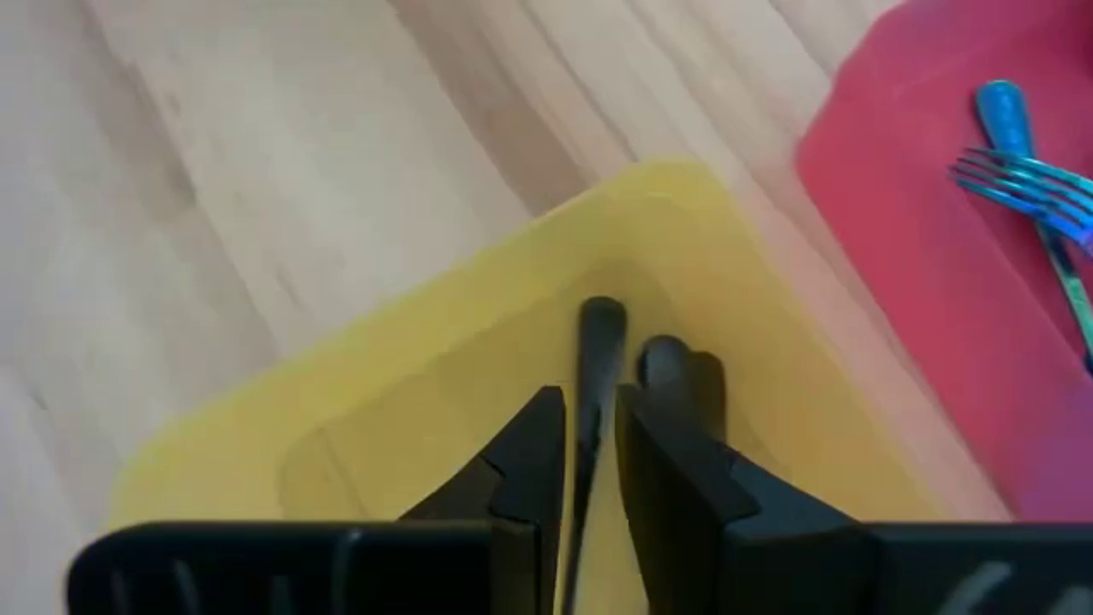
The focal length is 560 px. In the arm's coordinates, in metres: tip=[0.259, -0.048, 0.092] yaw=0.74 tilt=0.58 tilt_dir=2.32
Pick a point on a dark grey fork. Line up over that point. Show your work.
Dark grey fork: pixel (596, 349)
Going straight down, the gripper lands at: (572, 418)
Offset right in the image ≈ 0.009 m
Offset up in the image ≈ 0.026 m
Image right, in the arm's axes = (cos(yaw), sin(yaw)) = (cos(0.74), sin(0.74)) = (0.738, 0.674)
Image up, in the arm's axes = (-sin(yaw), cos(yaw)) = (-0.674, 0.738)
Move = offset right × image right + offset up × image up = 0.009 × (0.738, 0.674) + 0.026 × (-0.674, 0.738) = (-0.011, 0.025) m
New position = tip + move = (0.259, -0.048) + (-0.011, 0.025) = (0.248, -0.023) m
Distance to move = √((-0.011)² + 0.025²) = 0.027 m
Already lined up (within 0.02 m)? 0.027 ≥ 0.02, so no
